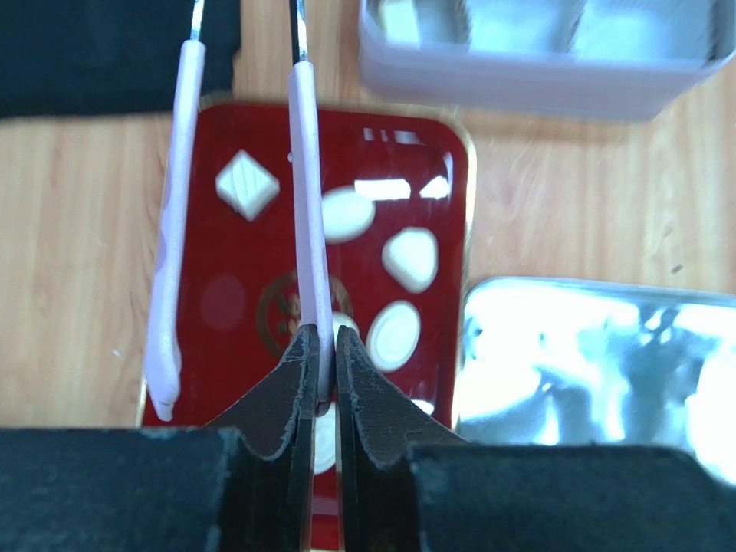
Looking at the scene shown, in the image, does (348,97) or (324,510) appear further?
(348,97)

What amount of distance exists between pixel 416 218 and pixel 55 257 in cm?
21.4

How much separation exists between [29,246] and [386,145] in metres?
0.220

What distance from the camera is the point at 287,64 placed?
29.8 centimetres

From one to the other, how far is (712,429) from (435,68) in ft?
0.804

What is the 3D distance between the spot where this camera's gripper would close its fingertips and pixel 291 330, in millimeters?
134

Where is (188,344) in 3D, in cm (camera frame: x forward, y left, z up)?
(27.6, 10.2, -3.9)

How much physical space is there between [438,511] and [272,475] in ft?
0.055

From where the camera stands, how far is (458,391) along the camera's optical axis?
274mm

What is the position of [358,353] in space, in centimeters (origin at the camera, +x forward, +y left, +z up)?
(11.9, 0.3, -1.9)

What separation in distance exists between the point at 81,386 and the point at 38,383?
26 millimetres

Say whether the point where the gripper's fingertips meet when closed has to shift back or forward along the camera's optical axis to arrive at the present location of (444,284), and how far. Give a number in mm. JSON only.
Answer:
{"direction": "forward", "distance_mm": 133}

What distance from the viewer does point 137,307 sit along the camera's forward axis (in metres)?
0.280

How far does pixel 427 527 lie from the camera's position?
0.098 ft

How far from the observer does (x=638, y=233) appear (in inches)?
11.57

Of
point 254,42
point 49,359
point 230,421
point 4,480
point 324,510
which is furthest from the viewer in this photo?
point 254,42

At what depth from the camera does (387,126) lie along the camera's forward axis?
0.950 ft

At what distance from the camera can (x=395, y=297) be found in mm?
282

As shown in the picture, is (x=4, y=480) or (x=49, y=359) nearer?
(x=4, y=480)

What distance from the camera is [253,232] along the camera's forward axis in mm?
284

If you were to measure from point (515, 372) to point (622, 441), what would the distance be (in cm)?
6.8

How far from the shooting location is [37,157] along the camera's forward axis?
0.287 metres

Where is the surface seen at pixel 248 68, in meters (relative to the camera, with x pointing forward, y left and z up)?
(0.297, 0.073, 0.125)

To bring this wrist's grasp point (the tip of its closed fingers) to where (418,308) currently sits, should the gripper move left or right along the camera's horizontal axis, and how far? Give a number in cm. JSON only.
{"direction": "right", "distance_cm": 3.9}

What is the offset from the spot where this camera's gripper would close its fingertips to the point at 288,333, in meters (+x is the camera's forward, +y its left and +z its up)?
(0.130, 0.033, -0.012)

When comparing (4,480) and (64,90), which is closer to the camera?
(4,480)

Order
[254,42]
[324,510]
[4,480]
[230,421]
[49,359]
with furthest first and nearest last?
[254,42] → [49,359] → [324,510] → [230,421] → [4,480]
